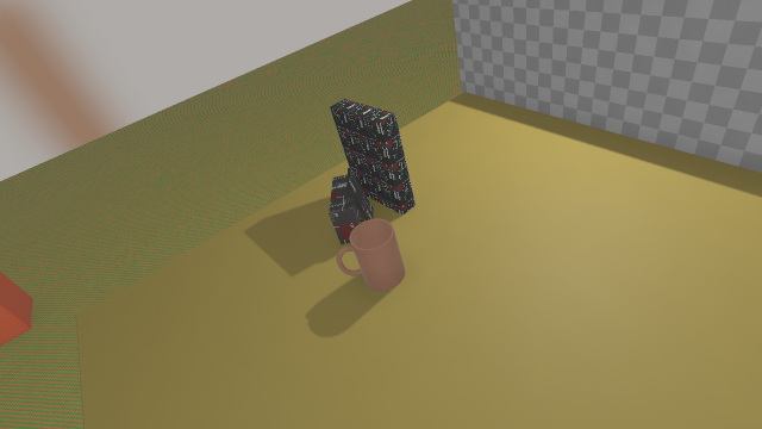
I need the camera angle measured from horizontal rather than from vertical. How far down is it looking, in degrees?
38
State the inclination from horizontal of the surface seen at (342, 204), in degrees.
0
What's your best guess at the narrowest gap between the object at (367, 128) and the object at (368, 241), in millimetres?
130
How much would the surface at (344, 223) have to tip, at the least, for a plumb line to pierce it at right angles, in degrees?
90
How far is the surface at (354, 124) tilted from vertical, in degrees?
0
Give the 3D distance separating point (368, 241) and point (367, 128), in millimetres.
224
